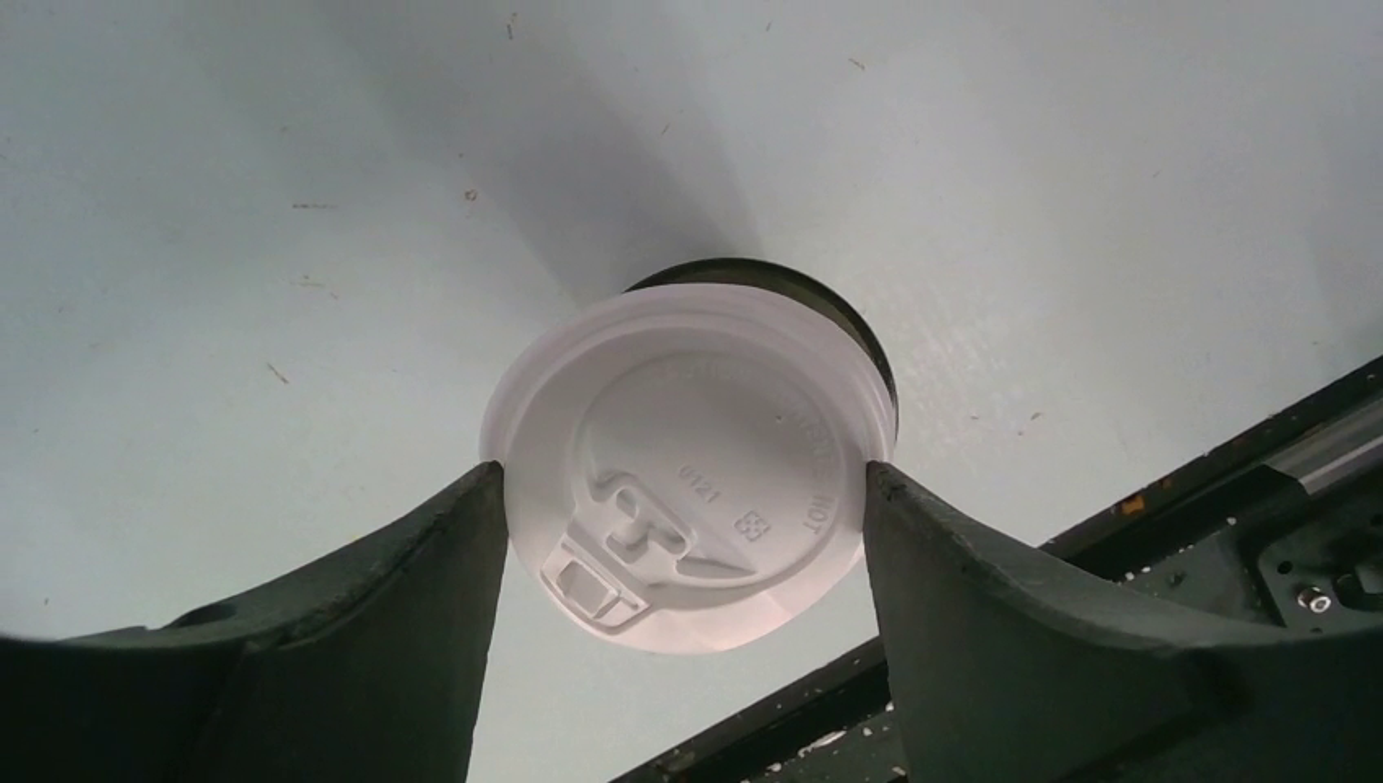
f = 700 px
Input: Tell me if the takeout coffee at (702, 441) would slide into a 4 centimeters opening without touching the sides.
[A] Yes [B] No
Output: B
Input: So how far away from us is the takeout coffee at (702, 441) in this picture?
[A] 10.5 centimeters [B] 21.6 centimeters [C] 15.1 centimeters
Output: C
